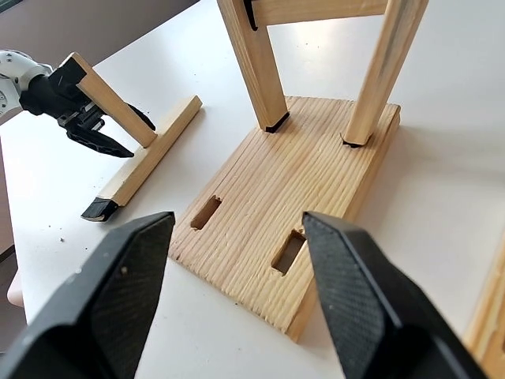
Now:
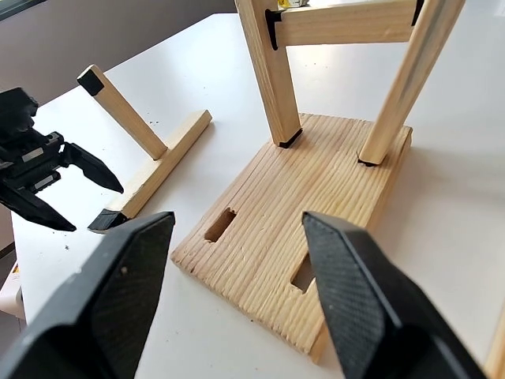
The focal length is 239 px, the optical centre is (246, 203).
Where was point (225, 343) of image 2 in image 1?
[210, 325]
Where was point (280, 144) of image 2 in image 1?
[266, 128]
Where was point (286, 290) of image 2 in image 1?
[266, 274]
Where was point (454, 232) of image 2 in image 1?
[438, 212]
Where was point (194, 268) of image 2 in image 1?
[180, 255]
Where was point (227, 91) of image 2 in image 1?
[218, 76]
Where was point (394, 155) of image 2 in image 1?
[380, 134]
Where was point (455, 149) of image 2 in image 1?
[445, 127]
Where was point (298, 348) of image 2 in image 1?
[276, 328]
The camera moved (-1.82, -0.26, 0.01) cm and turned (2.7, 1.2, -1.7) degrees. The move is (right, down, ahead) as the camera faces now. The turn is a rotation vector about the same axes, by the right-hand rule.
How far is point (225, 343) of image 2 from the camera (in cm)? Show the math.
In image 1: (210, 325)
Lens distortion: small
Without the rotation = (210, 325) rotated by (-2.7, -1.2, 1.7) degrees = (200, 339)
Parallax in x = 200 - 225 = -25 px
Pixels from centre = 200 - 246 = -46 px
Depth = (focal length · move right - pixels from centre · move ahead) / parallax = (239 · (-1.82) - (-46) · 0.01) / (-25) = (-434.98 - (-0.46)) / (-25) = -434.52 / (-25) = 17.4 cm
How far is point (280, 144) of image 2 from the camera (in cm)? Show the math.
In image 1: (266, 128)
Lens distortion: small
Without the rotation = (266, 128) rotated by (-2.7, -1.2, 1.7) degrees = (263, 141)
Parallax in x = 263 - 280 = -17 px
Pixels from centre = 263 - 246 = 17 px
Depth = (focal length · move right - pixels from centre · move ahead) / parallax = (239 · (-1.82) - 17 · 0.01) / (-17) = (-434.98 - 0.17) / (-17) = -435.15 / (-17) = 25.6 cm
